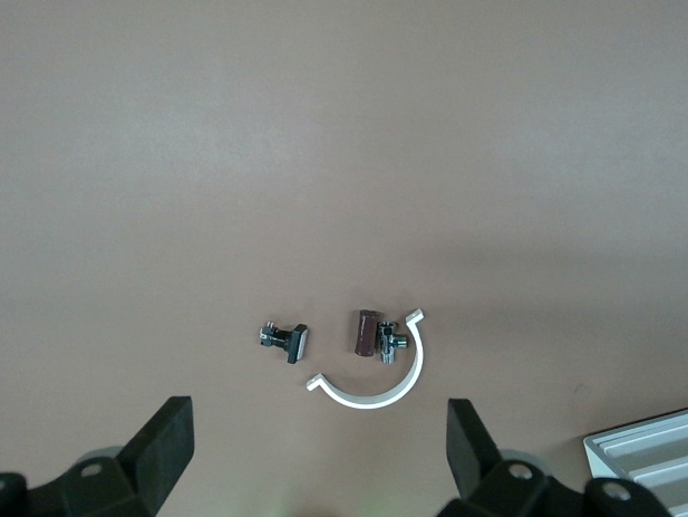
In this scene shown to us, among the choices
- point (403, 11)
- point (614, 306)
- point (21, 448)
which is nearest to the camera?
point (403, 11)

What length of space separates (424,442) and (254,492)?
280 millimetres

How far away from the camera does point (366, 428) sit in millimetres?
658

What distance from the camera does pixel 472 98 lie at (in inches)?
22.78

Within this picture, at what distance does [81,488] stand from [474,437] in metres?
0.101

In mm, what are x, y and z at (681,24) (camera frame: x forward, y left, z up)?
(559, -440, 305)

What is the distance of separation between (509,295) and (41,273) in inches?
26.86

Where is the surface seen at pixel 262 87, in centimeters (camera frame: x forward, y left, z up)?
(58.3, 11.0, 23.1)

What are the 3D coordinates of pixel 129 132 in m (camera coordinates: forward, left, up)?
(0.597, 0.297, 0.175)

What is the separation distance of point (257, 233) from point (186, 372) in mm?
239

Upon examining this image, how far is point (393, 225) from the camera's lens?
608 millimetres

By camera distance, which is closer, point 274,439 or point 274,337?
point 274,337

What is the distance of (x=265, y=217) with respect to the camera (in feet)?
2.006

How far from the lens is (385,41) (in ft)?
1.870

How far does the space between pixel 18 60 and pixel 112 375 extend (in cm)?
46.0

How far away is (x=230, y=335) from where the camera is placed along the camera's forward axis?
25.22 inches

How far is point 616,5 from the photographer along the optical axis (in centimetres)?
55.6

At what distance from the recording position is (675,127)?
1.898 feet

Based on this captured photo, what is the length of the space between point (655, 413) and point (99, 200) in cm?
87.8

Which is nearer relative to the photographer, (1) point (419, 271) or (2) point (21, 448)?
(1) point (419, 271)

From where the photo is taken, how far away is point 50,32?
1.897 ft

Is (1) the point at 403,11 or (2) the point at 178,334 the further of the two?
(2) the point at 178,334

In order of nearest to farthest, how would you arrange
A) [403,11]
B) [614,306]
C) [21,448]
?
[403,11], [614,306], [21,448]
